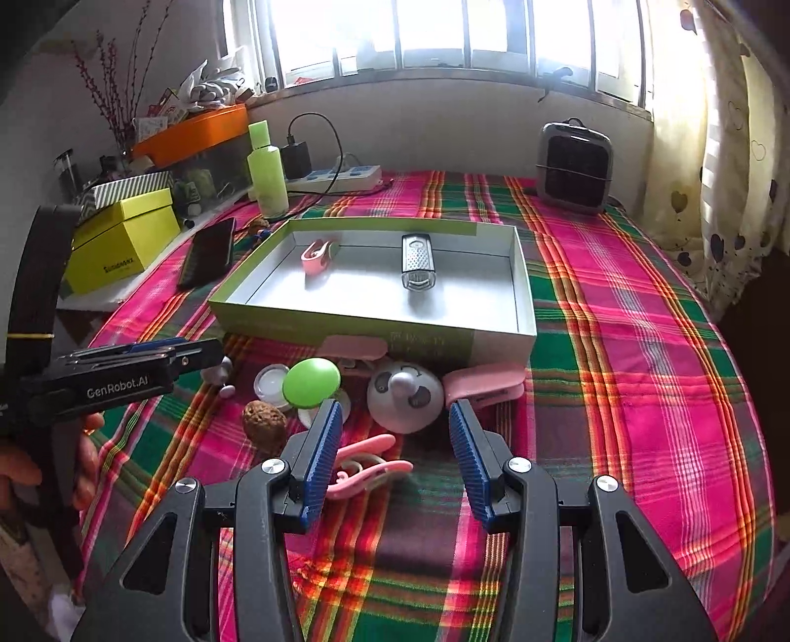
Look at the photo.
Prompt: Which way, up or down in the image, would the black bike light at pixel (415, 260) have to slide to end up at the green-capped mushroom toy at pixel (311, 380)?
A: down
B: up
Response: A

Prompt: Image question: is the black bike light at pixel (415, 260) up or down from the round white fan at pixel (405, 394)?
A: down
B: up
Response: B

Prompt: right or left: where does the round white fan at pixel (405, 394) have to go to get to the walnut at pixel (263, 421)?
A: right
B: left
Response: B

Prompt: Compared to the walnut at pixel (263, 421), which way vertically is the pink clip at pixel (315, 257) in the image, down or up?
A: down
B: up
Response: B

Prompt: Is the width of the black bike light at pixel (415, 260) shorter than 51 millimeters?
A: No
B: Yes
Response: B

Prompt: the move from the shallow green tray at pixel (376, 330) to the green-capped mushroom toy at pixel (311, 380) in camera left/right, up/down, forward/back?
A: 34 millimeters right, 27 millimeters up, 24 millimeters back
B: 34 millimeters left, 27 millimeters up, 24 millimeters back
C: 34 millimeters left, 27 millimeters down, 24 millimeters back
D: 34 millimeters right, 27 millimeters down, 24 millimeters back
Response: C

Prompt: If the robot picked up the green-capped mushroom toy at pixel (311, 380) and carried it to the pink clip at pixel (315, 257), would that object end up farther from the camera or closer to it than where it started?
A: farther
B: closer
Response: A

